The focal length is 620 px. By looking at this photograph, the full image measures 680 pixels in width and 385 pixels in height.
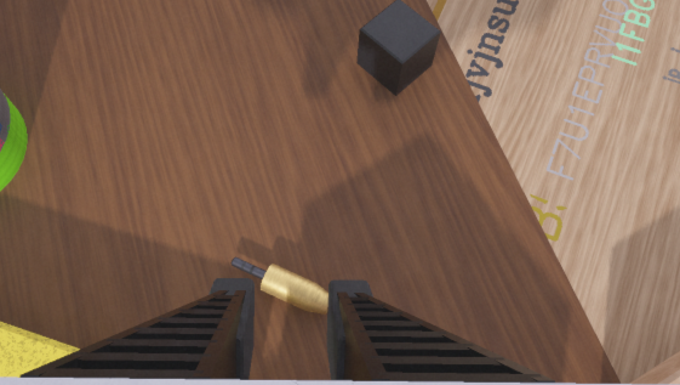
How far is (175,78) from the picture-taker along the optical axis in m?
0.26

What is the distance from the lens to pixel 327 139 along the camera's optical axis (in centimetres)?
25.0

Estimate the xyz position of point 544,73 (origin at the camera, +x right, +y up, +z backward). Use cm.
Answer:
(8.5, 4.9, -26.6)

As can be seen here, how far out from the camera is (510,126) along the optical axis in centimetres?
25.5

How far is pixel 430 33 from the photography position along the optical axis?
0.24 metres

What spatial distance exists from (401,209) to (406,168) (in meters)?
0.02

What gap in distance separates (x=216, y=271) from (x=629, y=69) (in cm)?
18.9

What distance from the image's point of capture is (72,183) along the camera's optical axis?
0.782 feet

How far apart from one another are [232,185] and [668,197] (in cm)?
16.7

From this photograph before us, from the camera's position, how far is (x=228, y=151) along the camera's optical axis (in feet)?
0.81

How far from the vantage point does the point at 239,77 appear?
26.1 cm

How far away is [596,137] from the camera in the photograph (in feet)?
0.83

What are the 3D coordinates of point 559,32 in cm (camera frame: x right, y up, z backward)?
(9.4, 6.8, -27.5)
